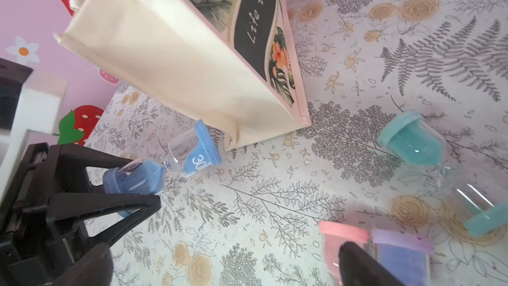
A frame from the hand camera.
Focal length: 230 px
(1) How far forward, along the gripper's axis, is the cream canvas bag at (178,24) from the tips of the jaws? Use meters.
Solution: 0.150 meters
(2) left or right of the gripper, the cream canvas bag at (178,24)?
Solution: Left
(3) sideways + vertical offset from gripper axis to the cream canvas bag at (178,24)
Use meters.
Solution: 0.040 meters left, 0.073 meters up
